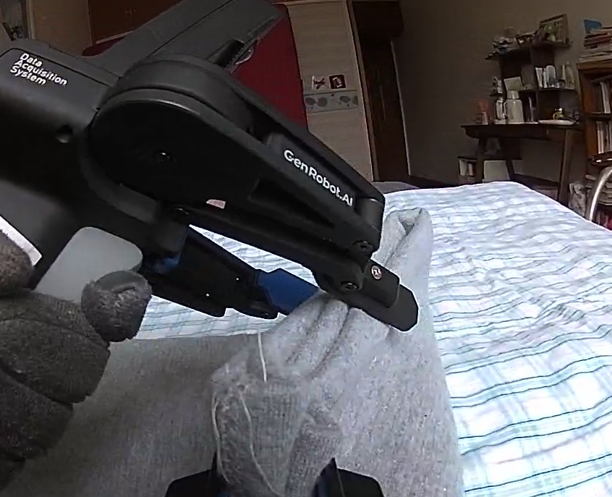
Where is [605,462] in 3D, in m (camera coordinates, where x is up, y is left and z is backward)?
(-0.086, -0.137, -0.149)

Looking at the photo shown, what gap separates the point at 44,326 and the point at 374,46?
6523 millimetres

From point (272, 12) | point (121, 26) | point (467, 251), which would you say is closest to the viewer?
point (272, 12)

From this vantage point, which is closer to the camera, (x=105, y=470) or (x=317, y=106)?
(x=105, y=470)

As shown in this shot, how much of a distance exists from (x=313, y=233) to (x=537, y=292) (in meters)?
0.33

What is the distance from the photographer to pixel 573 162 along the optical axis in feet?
7.63

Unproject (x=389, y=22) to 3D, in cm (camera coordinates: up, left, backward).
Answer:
(311.4, -116.2, -544.2)

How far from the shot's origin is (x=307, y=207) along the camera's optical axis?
125 millimetres

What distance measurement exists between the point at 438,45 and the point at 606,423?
5037mm

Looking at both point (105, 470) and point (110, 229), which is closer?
point (110, 229)

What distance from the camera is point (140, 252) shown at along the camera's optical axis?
4.68 inches

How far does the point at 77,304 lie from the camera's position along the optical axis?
102mm

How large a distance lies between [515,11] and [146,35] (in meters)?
3.79

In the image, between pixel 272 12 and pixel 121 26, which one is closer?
pixel 272 12

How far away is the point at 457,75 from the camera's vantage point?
407.4 centimetres

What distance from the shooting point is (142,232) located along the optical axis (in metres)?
0.11

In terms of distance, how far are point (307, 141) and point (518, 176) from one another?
3738mm

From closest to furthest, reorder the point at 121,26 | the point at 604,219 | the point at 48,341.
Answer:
the point at 48,341 < the point at 604,219 < the point at 121,26

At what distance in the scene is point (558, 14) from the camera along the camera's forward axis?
7.970 feet

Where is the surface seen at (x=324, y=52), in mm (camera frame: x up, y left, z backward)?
(1836, -197, -3870)

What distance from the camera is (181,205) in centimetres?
11.4

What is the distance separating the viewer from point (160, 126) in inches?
3.68

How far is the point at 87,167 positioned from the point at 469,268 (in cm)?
43.8
